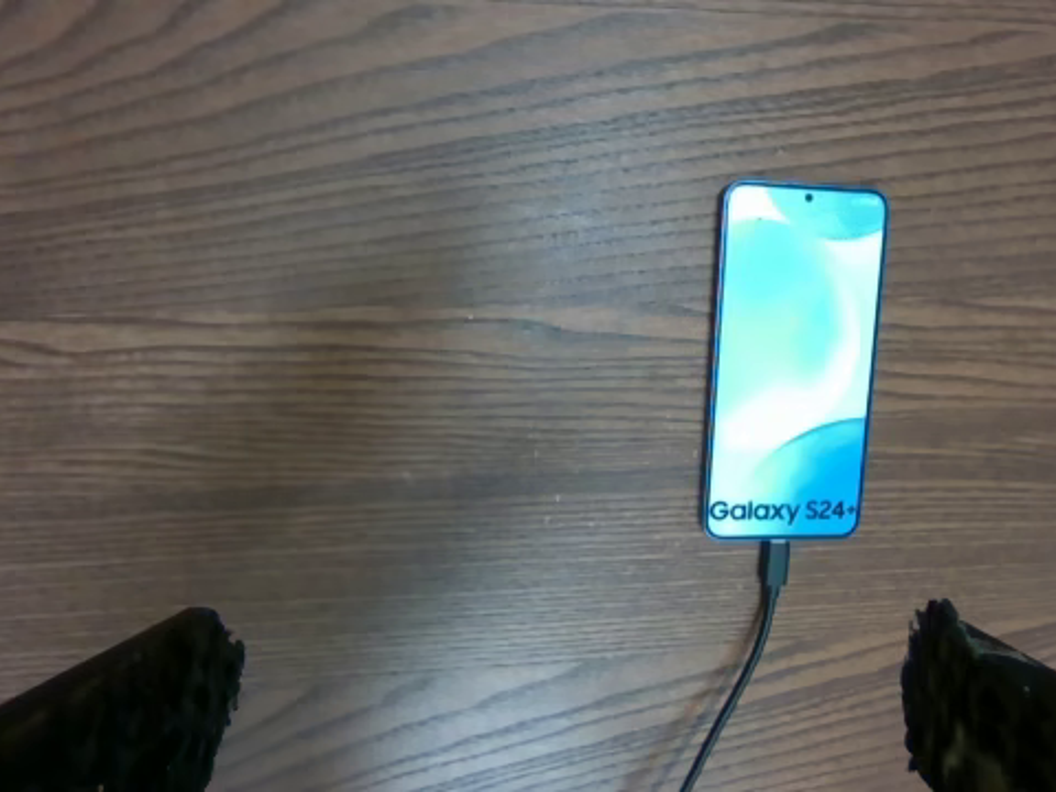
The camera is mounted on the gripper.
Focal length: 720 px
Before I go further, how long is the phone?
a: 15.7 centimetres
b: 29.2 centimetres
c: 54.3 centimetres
a: 15.7 centimetres
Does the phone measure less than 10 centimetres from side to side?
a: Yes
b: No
a: Yes
